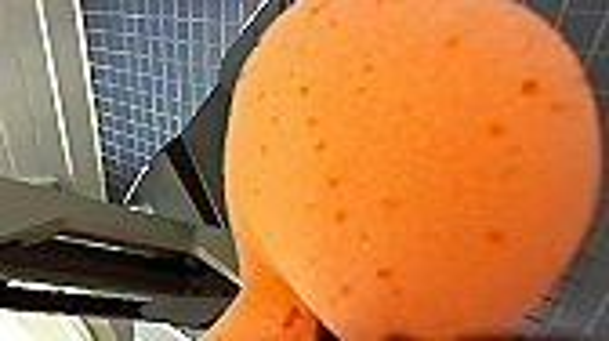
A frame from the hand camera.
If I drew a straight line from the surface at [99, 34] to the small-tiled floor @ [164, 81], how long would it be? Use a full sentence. The direct distance between the surface at [99, 34] and the small-tiled floor @ [164, 81] works out to 288 millimeters.
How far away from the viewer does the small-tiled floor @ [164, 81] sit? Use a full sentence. Along the camera's viewing axis, the small-tiled floor @ [164, 81] is 885 millimeters out.
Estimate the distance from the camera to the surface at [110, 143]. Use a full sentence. The surface at [110, 143] sits 1100 millimeters from the camera.
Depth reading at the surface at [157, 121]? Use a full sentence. The distance from the camera to the surface at [157, 121] is 953 millimeters.
